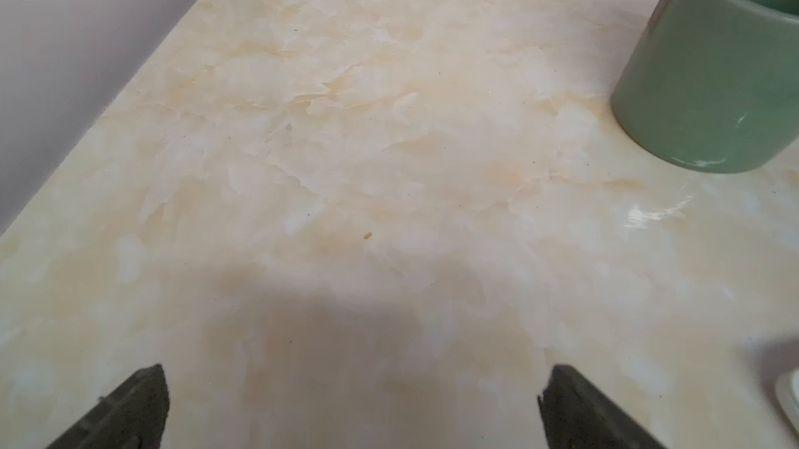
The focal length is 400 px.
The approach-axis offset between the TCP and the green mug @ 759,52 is 0.094 m.
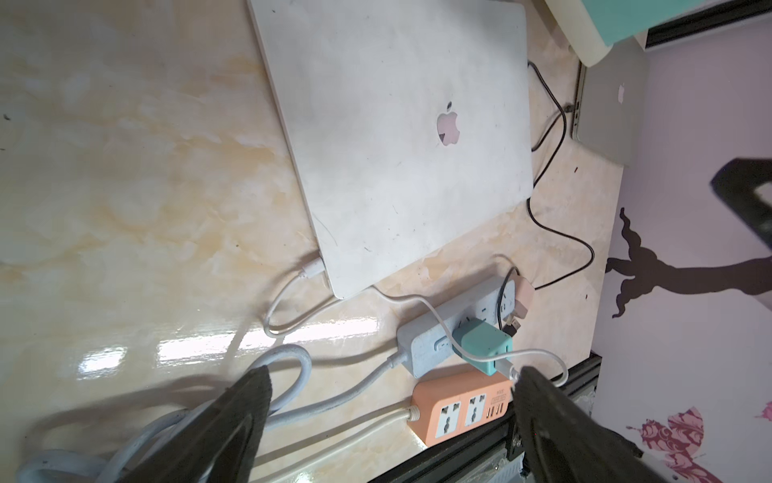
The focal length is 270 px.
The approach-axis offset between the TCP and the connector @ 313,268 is 0.110 m.
